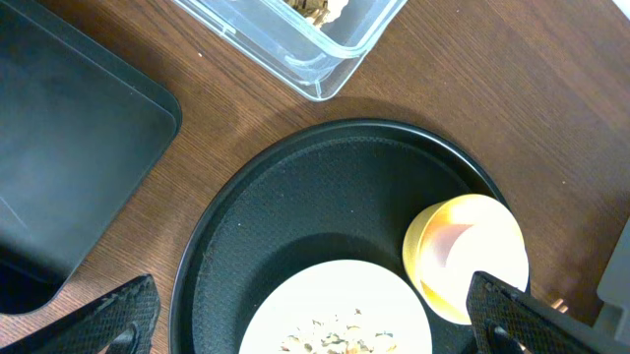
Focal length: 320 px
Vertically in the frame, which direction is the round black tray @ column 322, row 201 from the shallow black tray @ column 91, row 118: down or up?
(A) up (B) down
(B) down
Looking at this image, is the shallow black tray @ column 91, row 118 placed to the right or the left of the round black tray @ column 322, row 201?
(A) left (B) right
(A) left
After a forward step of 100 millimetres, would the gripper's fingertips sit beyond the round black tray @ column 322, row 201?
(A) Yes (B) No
(B) No
